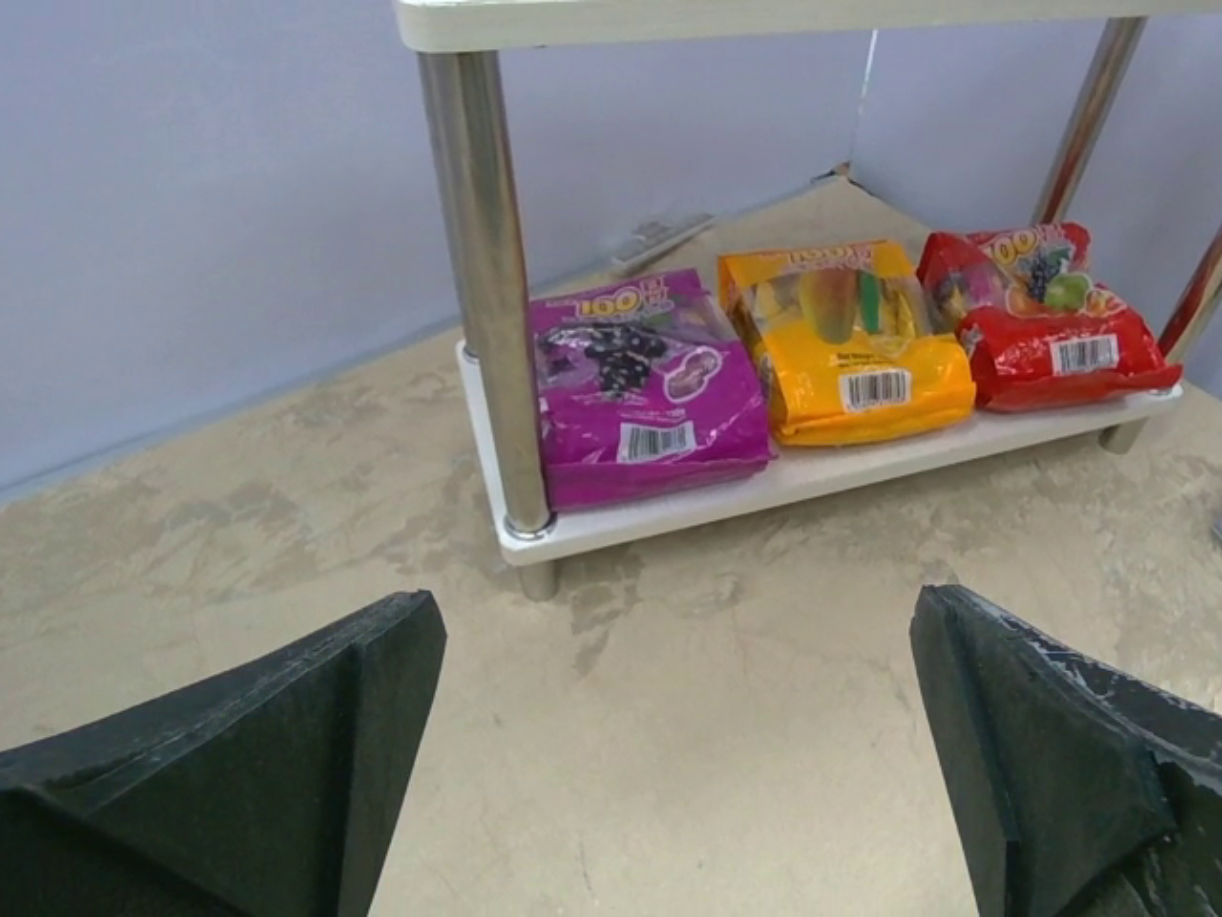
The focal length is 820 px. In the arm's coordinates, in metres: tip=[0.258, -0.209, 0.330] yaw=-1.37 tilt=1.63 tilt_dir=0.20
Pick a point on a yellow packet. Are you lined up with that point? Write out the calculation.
Yellow packet: at (863, 377)
Going straight down, the gripper lands: below the picture
Gap right in the picture ≈ 0.106 m
Gap up in the picture ≈ 0.302 m
Picture right, in the arm's axes = (cos(yaw), sin(yaw)) = (cos(-1.37), sin(-1.37)) = (0.199, -0.980)
Picture up, in the arm's axes = (-sin(yaw), cos(yaw)) = (0.980, 0.199)
Move = gap right × picture right + gap up × picture up = 0.106 × (0.199, -0.980) + 0.302 × (0.980, 0.199) = (0.317, -0.044) m
New position = tip + move = (0.258, -0.209) + (0.317, -0.044) = (0.575, -0.253) m
Length of the move = √(0.317² + (-0.044)²) = 0.320 m
Lined up (within 0.02 m)? 0.320 ≥ 0.02, so no
